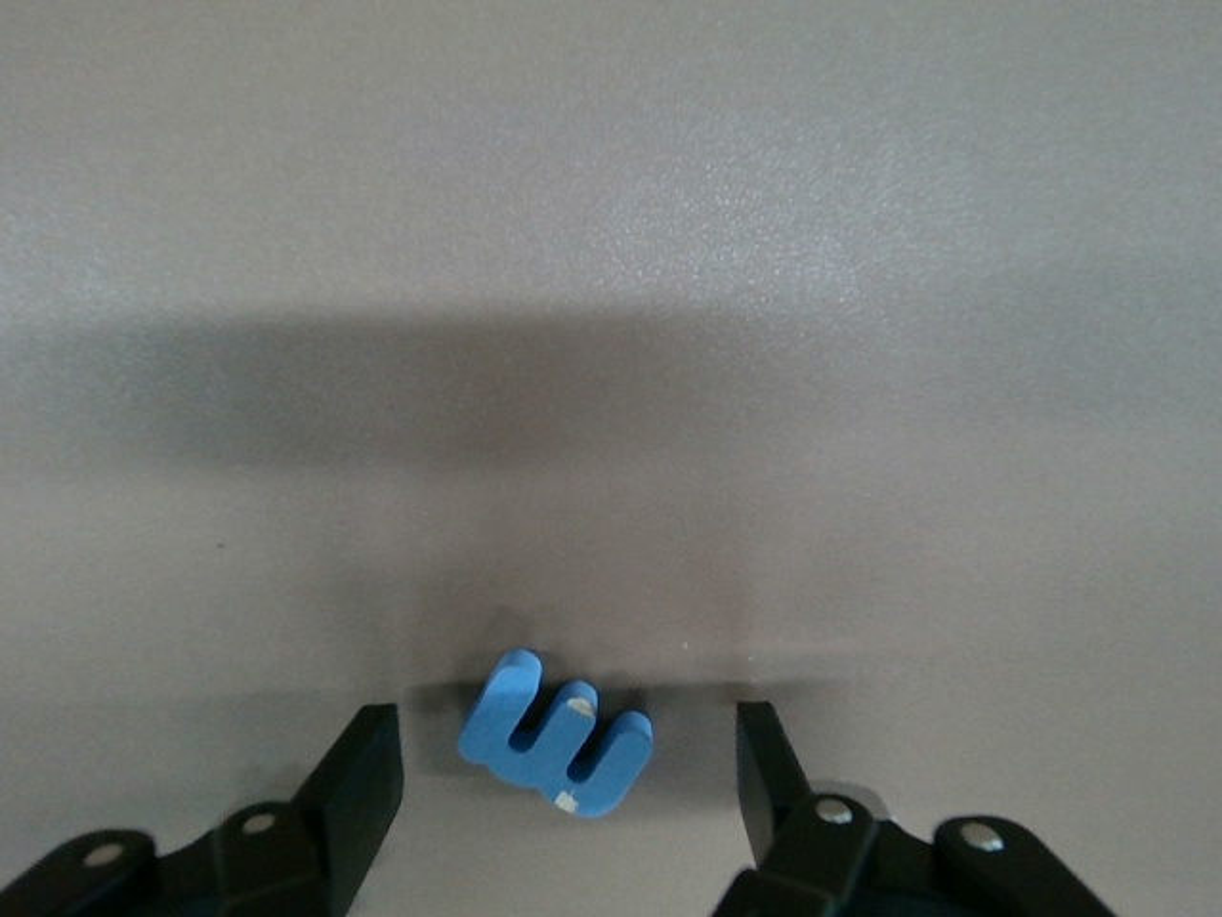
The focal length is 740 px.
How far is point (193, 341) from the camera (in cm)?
13.9
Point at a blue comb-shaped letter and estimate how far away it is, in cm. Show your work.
Pixel: (558, 734)
Opposite edges: (479, 696), (634, 780)
Size in the image = sqrt((634 - 479)^2 + (780 - 696)^2) = 176 px
Actual size ≈ 3.5 cm
Depth = focal length * actual size / size in the image = 740 * 3.5 / 176 = 14.7 cm
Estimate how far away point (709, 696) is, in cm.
15.3
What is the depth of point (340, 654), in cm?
15.1
